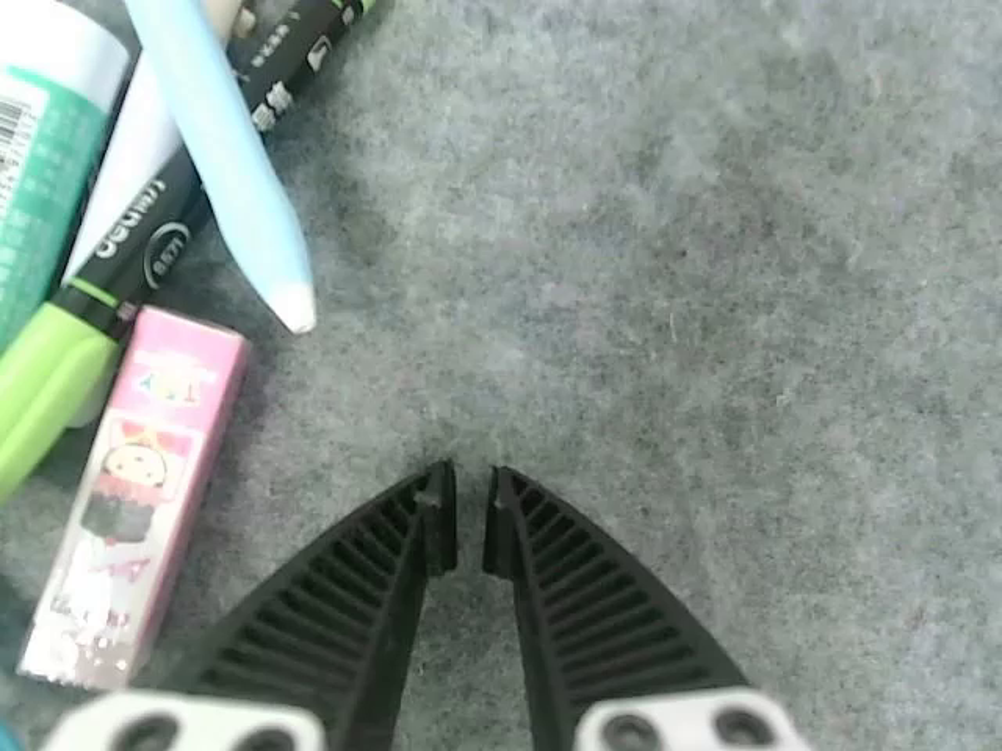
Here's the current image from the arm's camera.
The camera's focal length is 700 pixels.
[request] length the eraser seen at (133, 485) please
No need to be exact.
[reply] Approximately 6 cm.
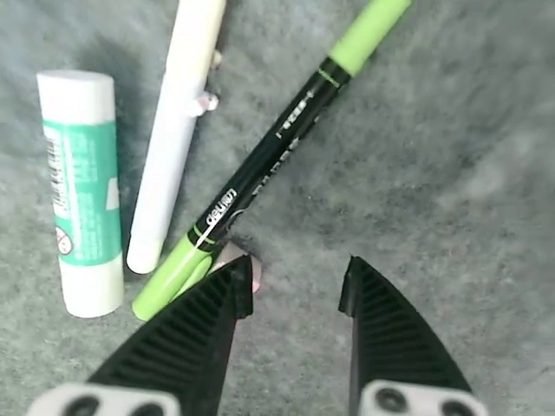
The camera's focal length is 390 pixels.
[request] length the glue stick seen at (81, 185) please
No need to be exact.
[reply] Approximately 9 cm.
